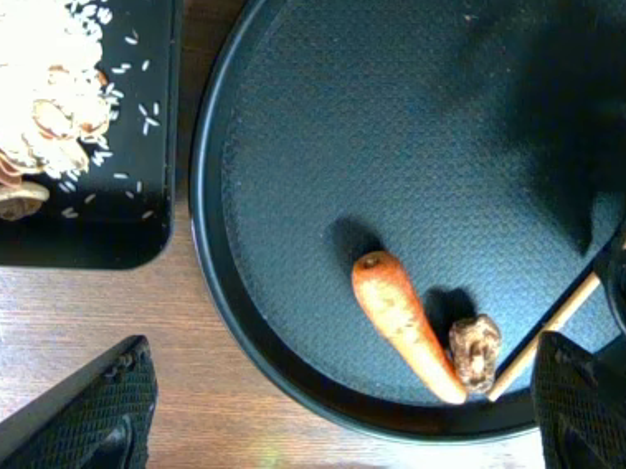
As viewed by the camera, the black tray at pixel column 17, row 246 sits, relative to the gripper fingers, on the left.
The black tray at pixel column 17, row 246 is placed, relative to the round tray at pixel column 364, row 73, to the left in this shot.
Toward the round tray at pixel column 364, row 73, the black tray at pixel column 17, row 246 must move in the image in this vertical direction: up.
